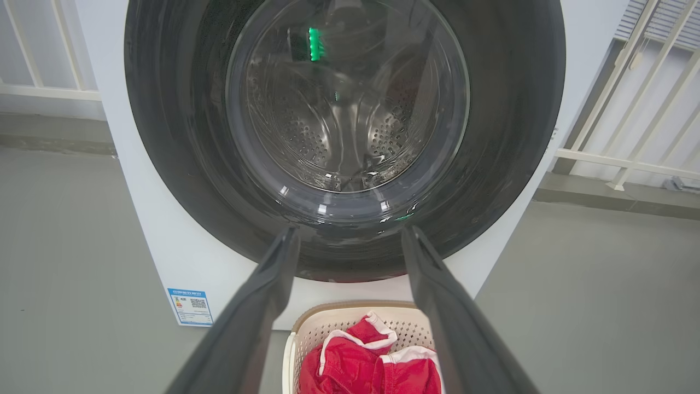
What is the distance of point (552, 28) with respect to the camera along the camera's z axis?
0.897 ft

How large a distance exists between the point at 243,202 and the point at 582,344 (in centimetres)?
86.1

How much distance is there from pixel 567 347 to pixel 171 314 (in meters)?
0.940

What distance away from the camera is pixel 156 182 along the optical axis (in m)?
0.390

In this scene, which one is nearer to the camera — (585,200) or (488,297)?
(488,297)

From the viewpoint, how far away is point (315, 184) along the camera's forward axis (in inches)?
17.38

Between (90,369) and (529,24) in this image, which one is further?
(90,369)

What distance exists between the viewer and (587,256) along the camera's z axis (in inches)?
37.04

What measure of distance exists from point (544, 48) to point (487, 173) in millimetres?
156

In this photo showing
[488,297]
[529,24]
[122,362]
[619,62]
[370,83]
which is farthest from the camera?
[619,62]

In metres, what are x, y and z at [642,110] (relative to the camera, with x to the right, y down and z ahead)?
(1.301, -0.346, 1.119)

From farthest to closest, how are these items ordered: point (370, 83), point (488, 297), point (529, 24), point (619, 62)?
point (619, 62) > point (488, 297) > point (370, 83) > point (529, 24)

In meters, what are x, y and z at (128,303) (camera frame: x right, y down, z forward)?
(-0.509, 0.266, 0.597)

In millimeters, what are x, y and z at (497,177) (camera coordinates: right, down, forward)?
(202, -15, 361)

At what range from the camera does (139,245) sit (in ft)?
2.434

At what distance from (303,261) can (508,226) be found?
1.127ft

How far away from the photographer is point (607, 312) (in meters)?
0.731

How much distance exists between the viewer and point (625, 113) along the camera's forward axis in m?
1.139

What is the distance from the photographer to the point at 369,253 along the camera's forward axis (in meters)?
0.429

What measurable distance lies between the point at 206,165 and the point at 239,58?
0.472 ft

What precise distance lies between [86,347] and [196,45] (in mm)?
630

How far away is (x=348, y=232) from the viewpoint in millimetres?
424
